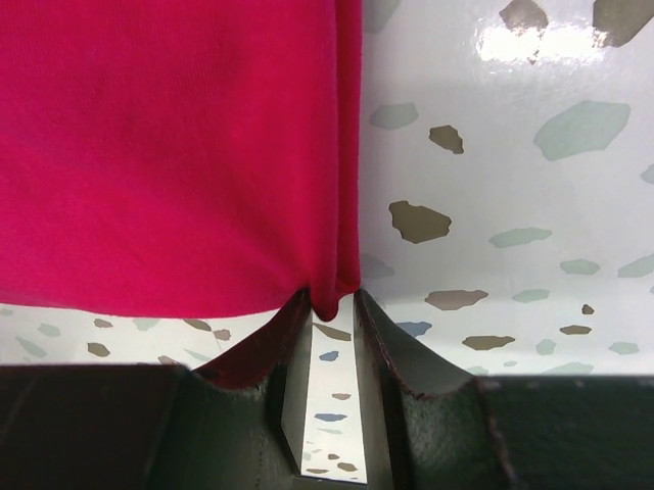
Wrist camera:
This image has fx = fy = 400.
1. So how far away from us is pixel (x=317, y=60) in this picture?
8.6 cm
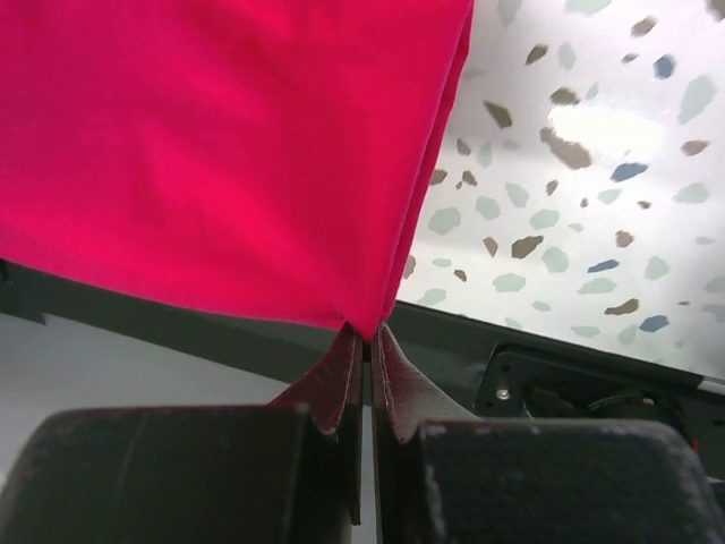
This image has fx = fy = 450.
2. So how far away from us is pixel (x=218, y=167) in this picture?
20.9 cm
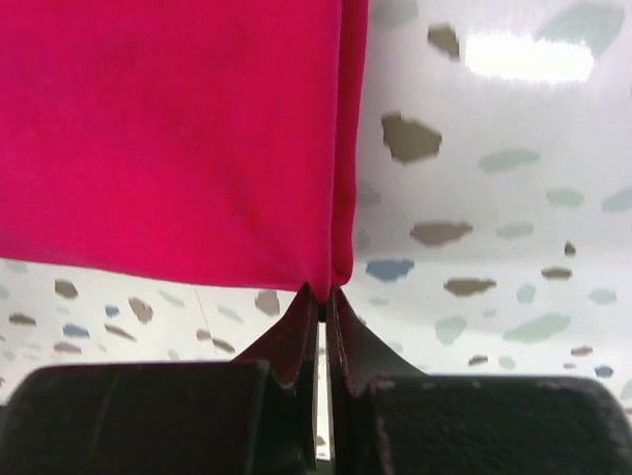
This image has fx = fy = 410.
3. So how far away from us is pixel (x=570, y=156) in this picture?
11.7 cm
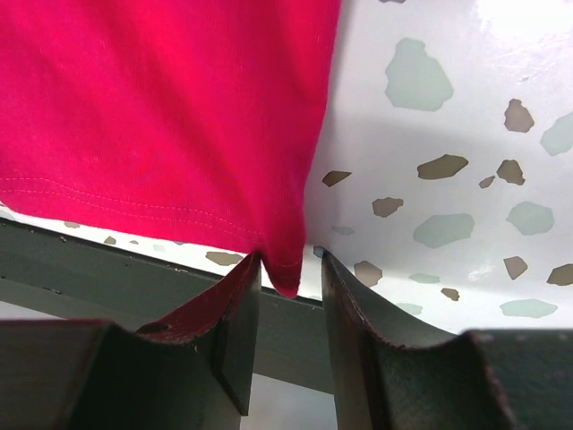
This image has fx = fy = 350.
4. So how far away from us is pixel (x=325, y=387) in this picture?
24.7 cm
